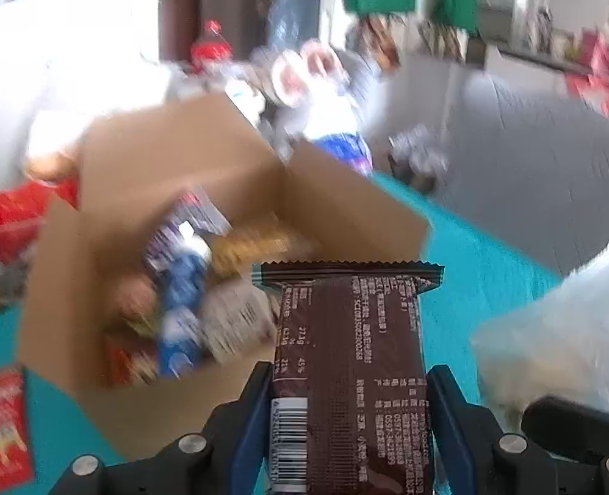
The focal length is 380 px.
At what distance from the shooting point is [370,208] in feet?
0.986

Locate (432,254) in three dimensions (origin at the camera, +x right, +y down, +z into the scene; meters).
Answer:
(0.150, 0.007, 0.421)

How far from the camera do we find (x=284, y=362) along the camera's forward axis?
4.08 inches

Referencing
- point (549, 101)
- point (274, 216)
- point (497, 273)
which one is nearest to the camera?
point (497, 273)

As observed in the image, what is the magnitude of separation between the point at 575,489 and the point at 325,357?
75 mm

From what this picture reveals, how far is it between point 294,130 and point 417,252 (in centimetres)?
37.9

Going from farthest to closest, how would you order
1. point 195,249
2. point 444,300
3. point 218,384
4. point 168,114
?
point 168,114 → point 444,300 → point 195,249 → point 218,384

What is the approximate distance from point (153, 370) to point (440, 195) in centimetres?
62.5

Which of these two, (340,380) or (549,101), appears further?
(549,101)

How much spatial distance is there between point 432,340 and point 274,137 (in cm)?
42.7

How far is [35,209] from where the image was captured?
0.389 m

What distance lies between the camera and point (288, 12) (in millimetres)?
1923

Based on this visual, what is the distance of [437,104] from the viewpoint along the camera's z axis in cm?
199.1

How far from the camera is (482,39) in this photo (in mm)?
2252

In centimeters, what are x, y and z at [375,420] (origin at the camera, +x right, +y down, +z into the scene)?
(1.8, 4.6, 9.1)

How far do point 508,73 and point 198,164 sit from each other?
5.389 feet

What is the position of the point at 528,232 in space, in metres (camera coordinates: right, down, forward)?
(0.380, -0.031, 0.559)

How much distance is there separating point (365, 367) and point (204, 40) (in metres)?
0.912

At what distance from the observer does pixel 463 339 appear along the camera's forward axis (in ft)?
1.019

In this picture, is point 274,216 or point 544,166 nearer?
point 274,216

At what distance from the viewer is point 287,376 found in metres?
0.101

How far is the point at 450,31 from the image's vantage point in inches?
83.65

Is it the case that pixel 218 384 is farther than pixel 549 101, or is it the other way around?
pixel 549 101
